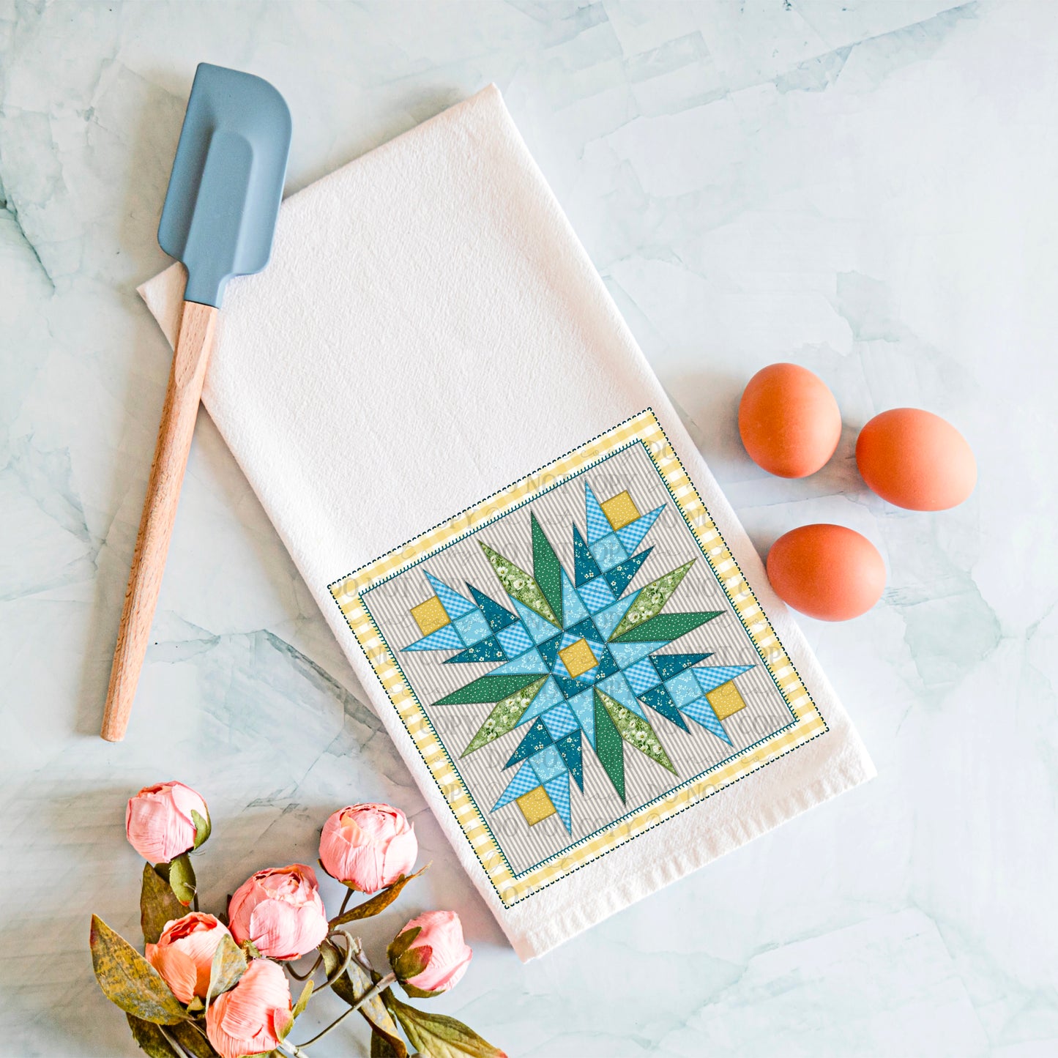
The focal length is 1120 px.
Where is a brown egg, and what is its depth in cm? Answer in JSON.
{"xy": [788, 420], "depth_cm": 51.4}
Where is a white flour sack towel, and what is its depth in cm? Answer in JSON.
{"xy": [515, 532], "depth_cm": 54.6}
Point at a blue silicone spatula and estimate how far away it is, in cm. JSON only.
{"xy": [213, 253], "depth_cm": 52.8}
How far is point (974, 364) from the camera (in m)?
0.568
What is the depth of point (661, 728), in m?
0.544
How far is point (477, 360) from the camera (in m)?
0.541
